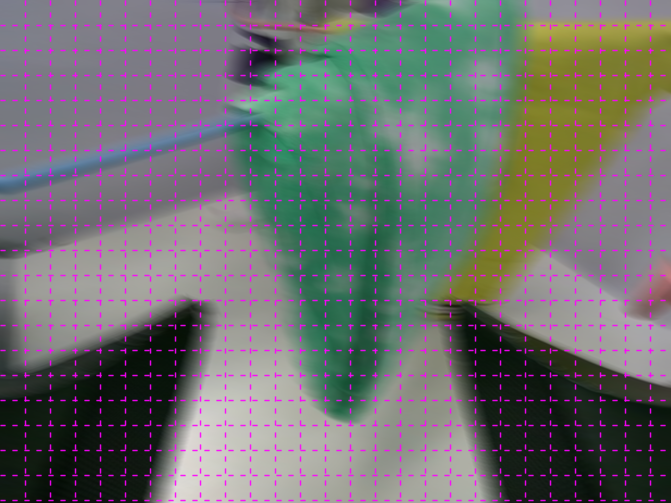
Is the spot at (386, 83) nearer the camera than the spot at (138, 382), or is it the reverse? The spot at (138, 382)
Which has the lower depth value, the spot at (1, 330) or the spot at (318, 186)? The spot at (318, 186)
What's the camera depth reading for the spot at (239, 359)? 0.471 metres
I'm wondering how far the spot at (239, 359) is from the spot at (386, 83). 0.382 metres
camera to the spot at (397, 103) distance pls 0.173 metres
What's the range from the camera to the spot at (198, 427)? 0.407 metres
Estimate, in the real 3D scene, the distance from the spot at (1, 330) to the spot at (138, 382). 0.521 metres
